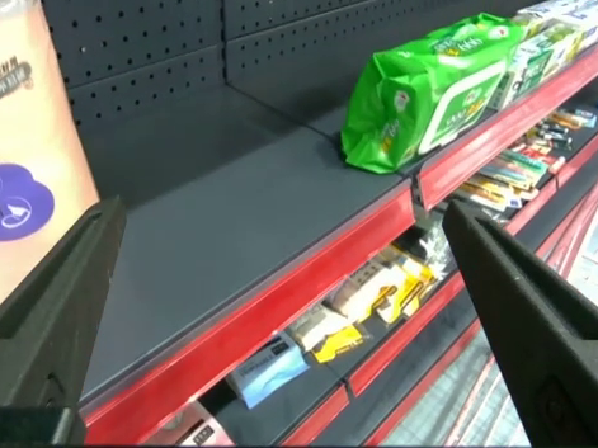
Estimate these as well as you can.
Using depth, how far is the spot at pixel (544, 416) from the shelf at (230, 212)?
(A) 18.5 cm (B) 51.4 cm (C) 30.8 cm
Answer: C
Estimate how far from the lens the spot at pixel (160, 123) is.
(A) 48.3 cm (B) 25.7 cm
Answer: A
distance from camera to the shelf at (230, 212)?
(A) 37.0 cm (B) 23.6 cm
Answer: A
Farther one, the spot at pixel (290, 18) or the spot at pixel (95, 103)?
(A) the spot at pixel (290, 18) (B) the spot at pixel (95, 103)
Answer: A
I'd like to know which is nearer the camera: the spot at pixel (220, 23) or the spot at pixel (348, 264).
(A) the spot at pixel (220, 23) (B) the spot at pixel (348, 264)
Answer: B
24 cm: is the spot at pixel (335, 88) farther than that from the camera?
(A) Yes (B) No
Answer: A
